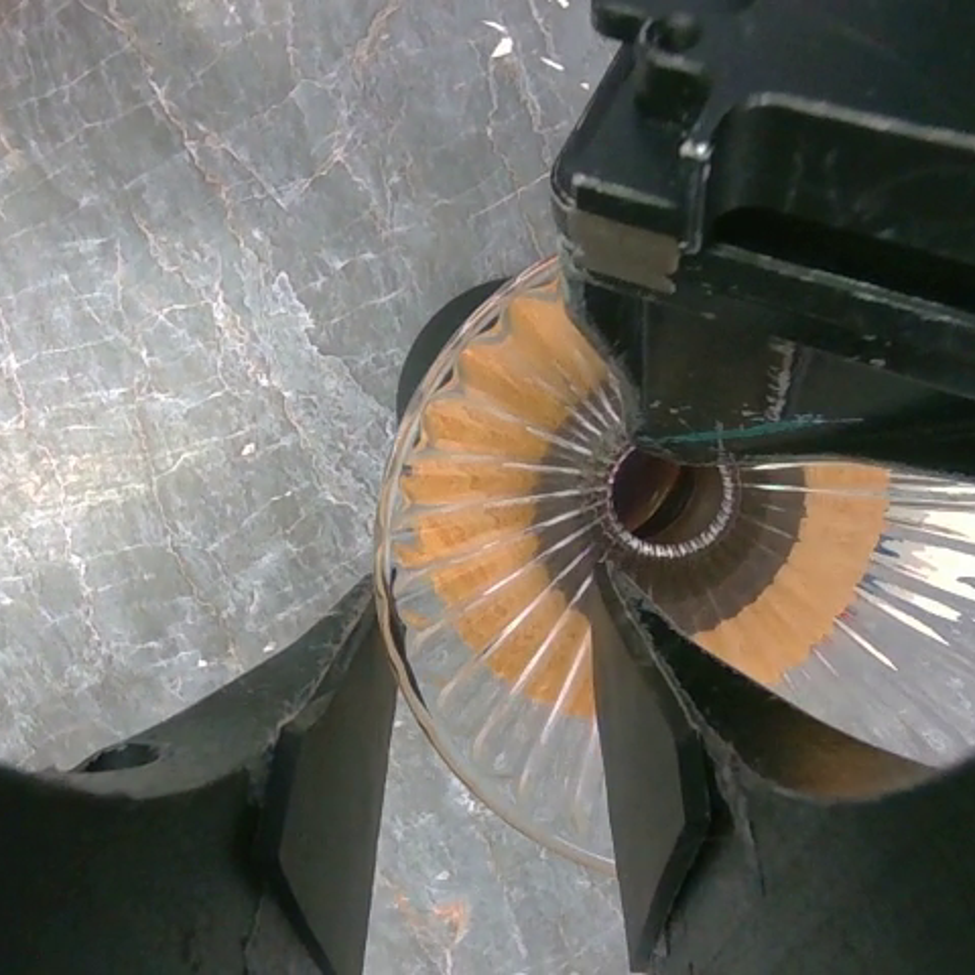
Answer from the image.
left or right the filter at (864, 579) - Right.
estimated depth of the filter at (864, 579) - 18.1 centimetres.
